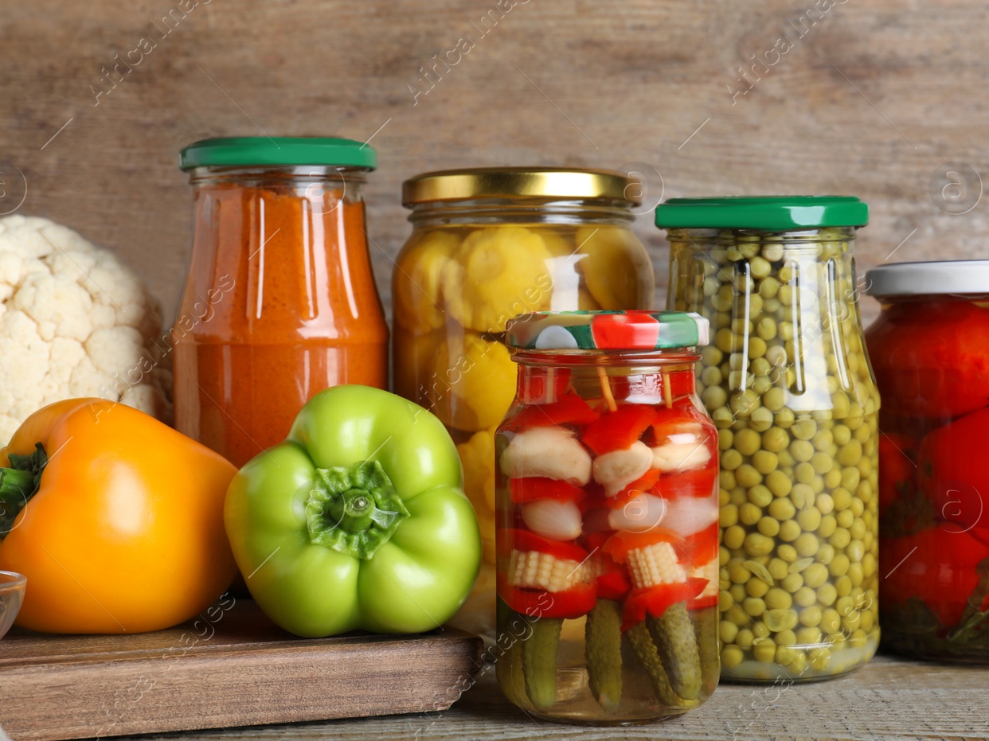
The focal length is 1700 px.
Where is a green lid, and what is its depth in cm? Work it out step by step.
Pixel: (762, 212)
Edges: (655, 215), (866, 209)
Size in pixels = sqrt((866 - 655)^2 + (215 - 209)^2) = 211 px
Real size ≈ 7.0 cm
Depth = focal length * real size / size in pixels = 1700 * 7.0 / 211 = 56.4 cm
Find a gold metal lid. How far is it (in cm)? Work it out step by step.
Pixel: (517, 185)
Edges: (403, 185), (637, 185)
Size in pixels = 637 - 403 = 234 px
Real size ≈ 8.2 cm
Depth = focal length * real size / size in pixels = 1700 * 8.2 / 234 = 59.6 cm
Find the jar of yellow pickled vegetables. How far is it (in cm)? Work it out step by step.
Pixel: (492, 286)
Edges: (454, 622), (541, 167)
Size in pixels = sqrt((541 - 454)^2 + (622 - 167)^2) = 463 px
Real size ≈ 16.5 cm
Depth = focal length * real size / size in pixels = 1700 * 16.5 / 463 = 60.6 cm
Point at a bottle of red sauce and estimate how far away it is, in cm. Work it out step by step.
Pixel: (274, 288)
Edges: (241, 464), (297, 138)
Size in pixels = sqrt((297 - 241)^2 + (464 - 138)^2) = 331 px
Real size ≈ 12.2 cm
Depth = focal length * real size / size in pixels = 1700 * 12.2 / 331 = 62.7 cm
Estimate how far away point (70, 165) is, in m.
0.727
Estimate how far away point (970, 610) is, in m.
0.584
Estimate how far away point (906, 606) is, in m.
0.599
